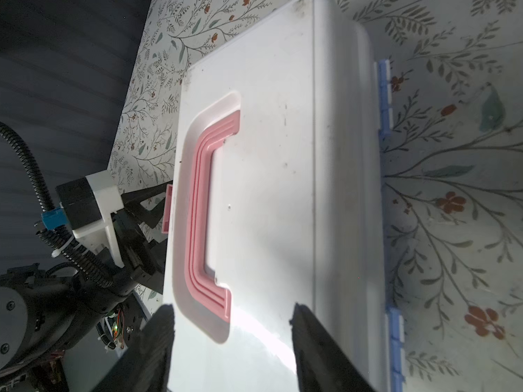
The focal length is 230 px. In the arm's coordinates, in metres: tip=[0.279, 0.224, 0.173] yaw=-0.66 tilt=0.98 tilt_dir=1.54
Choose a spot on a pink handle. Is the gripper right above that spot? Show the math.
Pink handle: at (214, 297)
Going straight down, the gripper lands at: (261, 308)
Offset right in the image ~ -0.040 m
Offset up in the image ~ -0.001 m
Image right, in the arm's axes = (cos(yaw), sin(yaw)) = (cos(-0.66), sin(-0.66)) = (0.790, -0.613)
Image up, in the arm's axes = (-sin(yaw), cos(yaw)) = (0.613, 0.790)
Move = offset right * image right + offset up * image up = -0.040 * (0.790, -0.613) + (-0.001) * (0.613, 0.790) = (-0.032, 0.024) m
Goal = tip + move = (0.279, 0.224) + (-0.032, 0.024) = (0.247, 0.248) m
Length of the move = sqrt((-0.032)**2 + 0.024**2) = 0.040 m
Lined up (within 0.02 m)? 0.040 >= 0.02, so no
